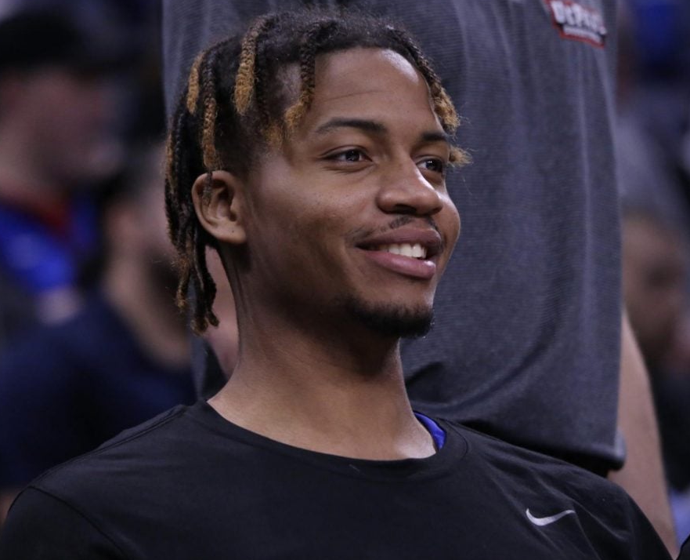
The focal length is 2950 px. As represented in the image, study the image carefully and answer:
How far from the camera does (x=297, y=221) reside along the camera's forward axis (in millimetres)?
4293

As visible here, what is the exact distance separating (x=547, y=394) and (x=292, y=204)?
0.72 meters

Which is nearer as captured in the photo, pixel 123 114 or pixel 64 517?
pixel 64 517

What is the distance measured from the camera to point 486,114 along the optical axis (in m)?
4.86

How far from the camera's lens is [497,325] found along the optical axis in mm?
4801

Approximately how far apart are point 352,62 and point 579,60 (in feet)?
2.68

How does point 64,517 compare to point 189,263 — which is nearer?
point 64,517

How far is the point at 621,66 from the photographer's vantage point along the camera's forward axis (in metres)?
12.0

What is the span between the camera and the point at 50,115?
34.5 ft

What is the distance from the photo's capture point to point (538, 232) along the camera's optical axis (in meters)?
4.95

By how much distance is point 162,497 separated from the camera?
12.8ft

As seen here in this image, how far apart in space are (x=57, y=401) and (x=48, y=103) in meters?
2.77

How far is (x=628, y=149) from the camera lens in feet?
40.0

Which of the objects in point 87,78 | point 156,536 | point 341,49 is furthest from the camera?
point 87,78

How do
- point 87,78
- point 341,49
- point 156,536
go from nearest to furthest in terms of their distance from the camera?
1. point 156,536
2. point 341,49
3. point 87,78

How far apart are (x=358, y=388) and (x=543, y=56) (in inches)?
35.6

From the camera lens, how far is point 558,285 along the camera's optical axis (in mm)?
4950

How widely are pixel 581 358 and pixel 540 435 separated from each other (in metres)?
0.17

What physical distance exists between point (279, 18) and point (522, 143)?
0.54 metres

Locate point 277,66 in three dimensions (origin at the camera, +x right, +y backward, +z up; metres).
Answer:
(-0.10, -4.47, 0.32)

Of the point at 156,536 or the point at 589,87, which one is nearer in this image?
the point at 156,536

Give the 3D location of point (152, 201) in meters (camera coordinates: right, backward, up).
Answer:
(-0.58, -8.90, 0.24)

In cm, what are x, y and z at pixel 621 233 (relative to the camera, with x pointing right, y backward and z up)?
(50, -539, 9)
